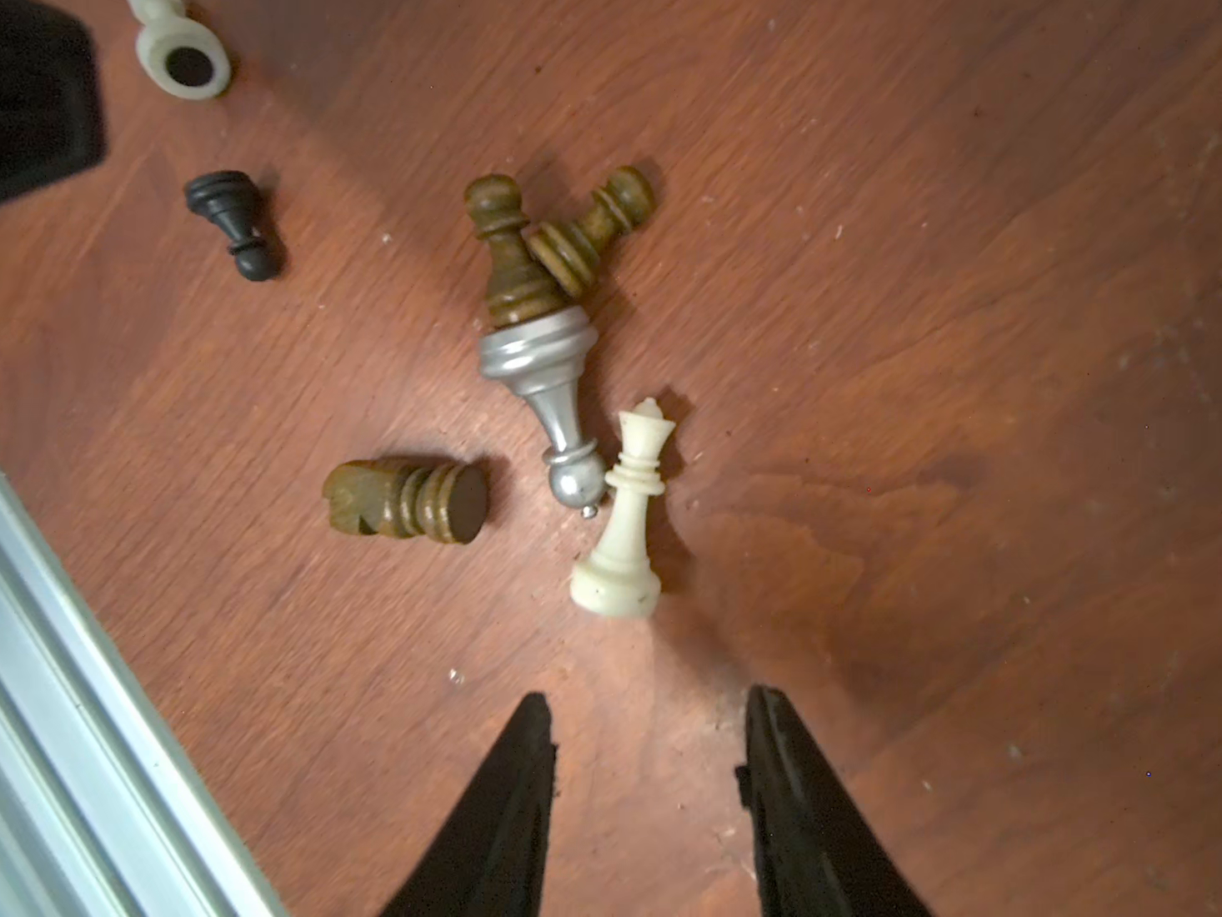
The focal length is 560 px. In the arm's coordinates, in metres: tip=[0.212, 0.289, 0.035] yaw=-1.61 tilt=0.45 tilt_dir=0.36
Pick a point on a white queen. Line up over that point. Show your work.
White queen: at (629, 513)
Where the gripper would land: (692, 649)
Error right in the picture ≈ -0.012 m
Error up in the picture ≈ 0.030 m
Picture right, in the arm's axes = (cos(yaw), sin(yaw)) = (cos(-1.61), sin(-1.61)) = (-0.039, -0.999)
Picture up, in the arm's axes = (-sin(yaw), cos(yaw)) = (0.999, -0.039)
Move = error right × picture right + error up × picture up = -0.012 × (-0.039, -0.999) + 0.030 × (0.999, -0.039) = (0.030, 0.011) m
New position = tip + move = (0.212, 0.289) + (0.030, 0.011) = (0.242, 0.300) m
Distance to move = √(0.030² + 0.011²) = 0.032 m
Already lined up (within 0.02 m)? 0.032 ≥ 0.02, so no
